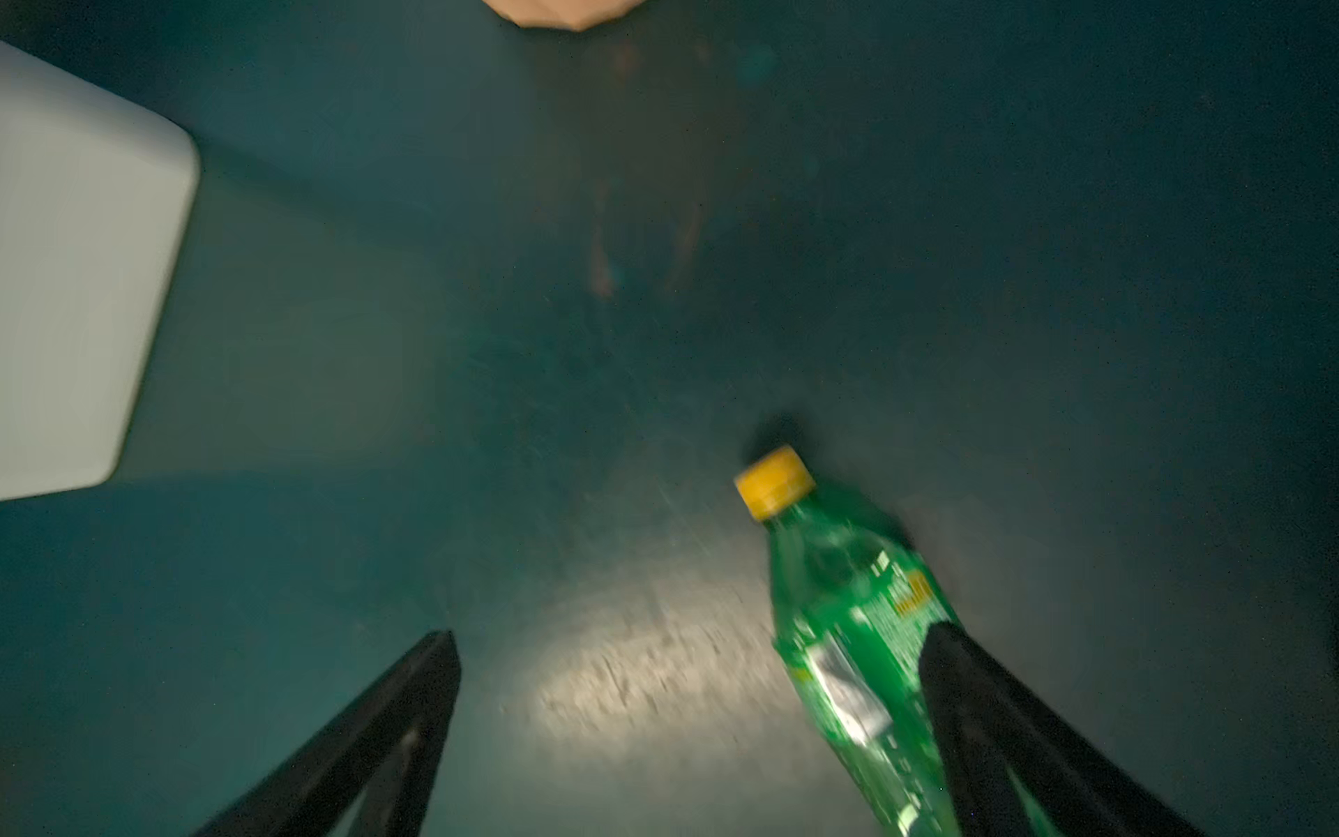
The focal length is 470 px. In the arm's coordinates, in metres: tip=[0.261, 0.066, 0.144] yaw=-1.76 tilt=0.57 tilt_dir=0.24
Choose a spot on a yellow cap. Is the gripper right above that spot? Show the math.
Yellow cap: pixel (776, 485)
Going straight down, the gripper lands at: (739, 517)
Gap right in the picture ~ 0.019 m
Gap up in the picture ~ 0.019 m
Picture right, in the arm's axes = (cos(yaw), sin(yaw)) = (cos(-1.76), sin(-1.76)) = (-0.188, -0.982)
Picture up, in the arm's axes = (-sin(yaw), cos(yaw)) = (0.982, -0.188)
Move = gap right * picture right + gap up * picture up = 0.019 * (-0.188, -0.982) + 0.019 * (0.982, -0.188) = (0.015, -0.022) m
Goal = tip + move = (0.261, 0.066) + (0.015, -0.022) = (0.276, 0.044) m
Distance to move = sqrt(0.015**2 + (-0.022)**2) = 0.027 m
Lined up (within 0.02 m)? 0.027 >= 0.02, so no
